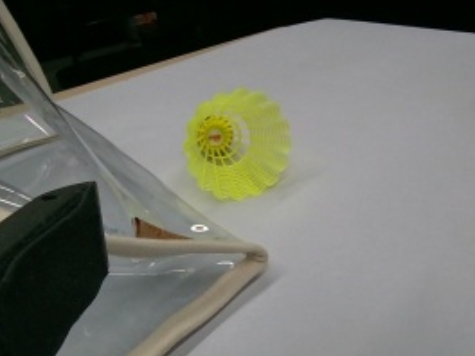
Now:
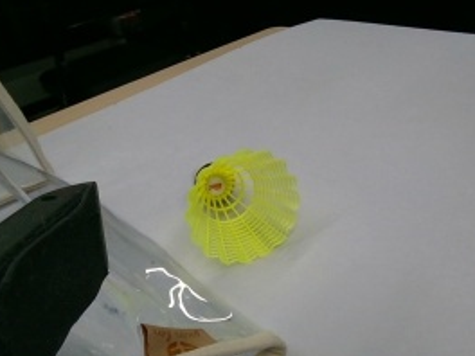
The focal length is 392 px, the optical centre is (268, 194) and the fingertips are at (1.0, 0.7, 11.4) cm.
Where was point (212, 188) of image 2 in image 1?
[211, 139]
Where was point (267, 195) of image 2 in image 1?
[261, 143]
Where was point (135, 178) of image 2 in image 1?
[144, 134]
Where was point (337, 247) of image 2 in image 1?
[324, 190]
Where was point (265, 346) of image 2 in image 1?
[247, 249]
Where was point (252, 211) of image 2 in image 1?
[247, 159]
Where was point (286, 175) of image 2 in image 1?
[280, 120]
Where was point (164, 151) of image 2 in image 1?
[172, 115]
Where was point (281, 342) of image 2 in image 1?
[262, 249]
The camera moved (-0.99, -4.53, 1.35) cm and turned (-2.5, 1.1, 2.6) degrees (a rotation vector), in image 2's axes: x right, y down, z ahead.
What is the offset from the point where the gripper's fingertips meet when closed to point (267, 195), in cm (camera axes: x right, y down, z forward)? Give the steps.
Same point in image 1: (261, 143)
Lens distortion: small
With the camera's turn undone = (261, 143) rotated by (2.5, -1.1, -2.6) degrees = (251, 126)
Parallax in y = 126 - 195 = -69 px
Pixels from centre = 126 - 194 = -68 px
Depth = (focal length * move down - pixels from centre * move ahead) / parallax = (392 * (-4.53) - (-68) * 1.35) / (-69) = (-1775.76 - (-91.8)) / (-69) = -1683.96 / (-69) = 24.4 cm
Right of the camera = (x - centre x) * depth / focal length = (267 - 268) * 24.4 / 392 = -0.1 cm
Down from the camera = (y - centre y) * depth / focal length = (195 - 194) * 24.4 / 392 = 0.1 cm
Offset = (right, down, depth) - fingertips = (-0.1, 0.1, 24.4) - (1.0, 0.7, 11.4) = (-1.1, -0.6, 13.0) cm
Between the fingers? no
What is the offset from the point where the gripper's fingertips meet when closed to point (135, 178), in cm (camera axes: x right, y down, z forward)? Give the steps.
Same point in image 1: (144, 134)
Lens distortion: small
With the camera's turn undone = (144, 134) rotated by (2.5, -1.1, -2.6) degrees = (132, 122)
Parallax in y = 122 - 178 = -56 px
Pixels from centre = 122 - 194 = -72 px
Depth = (focal length * move down - pixels from centre * move ahead) / parallax = (392 * (-4.53) - (-72) * 1.35) / (-56) = (-1775.76 - (-97.2)) / (-56) = -1678.56 / (-56) = 30.0 cm
Right of the camera = (x - centre x) * depth / focal length = (135 - 268) * 30.0 / 392 = -10.2 cm
Down from the camera = (y - centre y) * depth / focal length = (178 - 194) * 30.0 / 392 = -1.2 cm
Offset = (right, down, depth) - fingertips = (-10.2, -1.2, 30.0) - (1.0, 0.7, 11.4) = (-11.2, -1.9, 18.6) cm
Between the fingers? no
